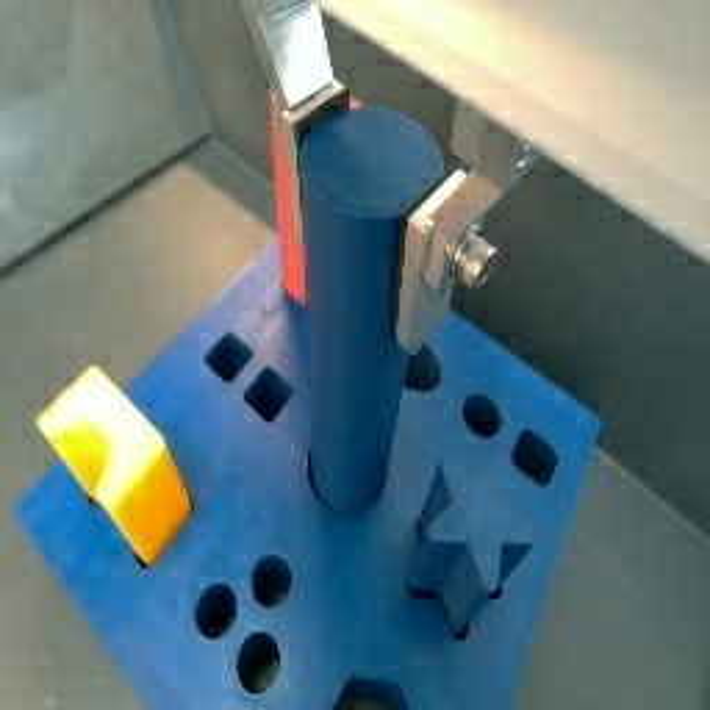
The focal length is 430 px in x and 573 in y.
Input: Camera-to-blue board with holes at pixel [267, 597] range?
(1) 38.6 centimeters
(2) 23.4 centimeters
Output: (2) 23.4 centimeters
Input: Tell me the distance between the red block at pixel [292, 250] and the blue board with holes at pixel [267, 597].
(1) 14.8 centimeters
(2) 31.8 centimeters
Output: (1) 14.8 centimeters
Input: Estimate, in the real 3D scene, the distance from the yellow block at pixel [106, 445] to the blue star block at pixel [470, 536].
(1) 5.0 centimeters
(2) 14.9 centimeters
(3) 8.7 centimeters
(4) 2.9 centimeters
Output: (2) 14.9 centimeters
